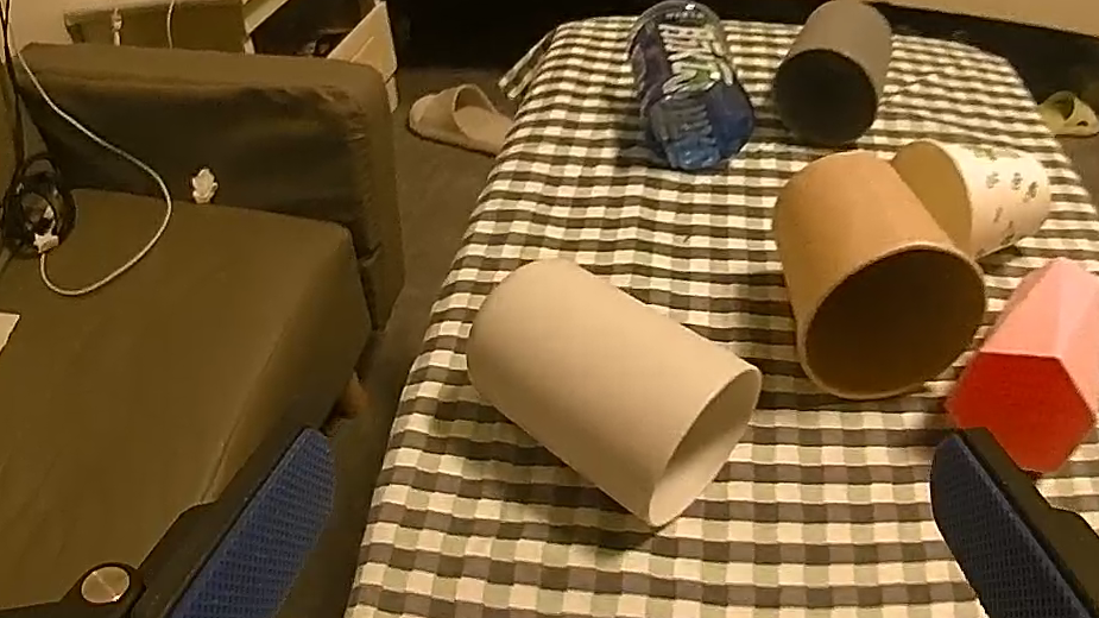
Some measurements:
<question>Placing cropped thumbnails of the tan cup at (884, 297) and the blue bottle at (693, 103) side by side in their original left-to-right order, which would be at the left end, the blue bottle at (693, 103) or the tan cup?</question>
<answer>The blue bottle</answer>
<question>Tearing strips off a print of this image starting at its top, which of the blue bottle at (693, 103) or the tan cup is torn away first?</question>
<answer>The blue bottle</answer>
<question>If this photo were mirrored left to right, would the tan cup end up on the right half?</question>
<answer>No</answer>
